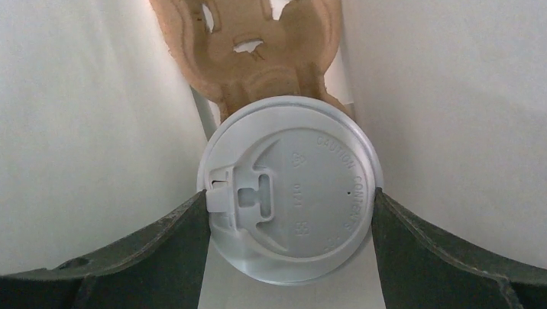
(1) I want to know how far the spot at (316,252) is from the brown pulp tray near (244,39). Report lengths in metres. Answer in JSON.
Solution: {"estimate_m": 0.115}
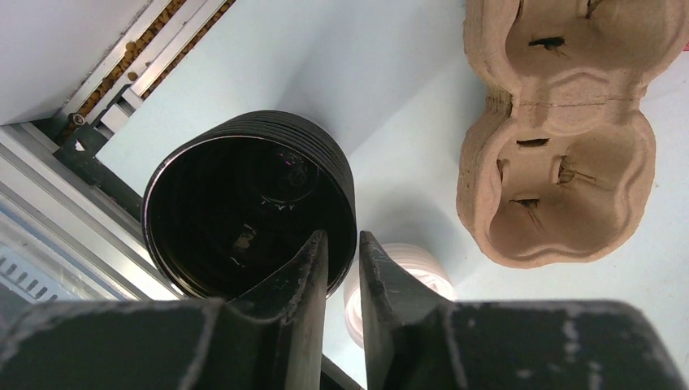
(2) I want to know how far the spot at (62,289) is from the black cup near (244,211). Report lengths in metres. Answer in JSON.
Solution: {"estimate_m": 0.245}
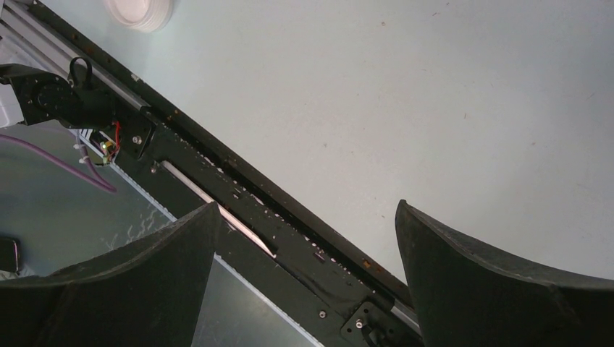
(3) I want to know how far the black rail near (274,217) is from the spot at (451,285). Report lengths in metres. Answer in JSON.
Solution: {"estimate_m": 0.370}
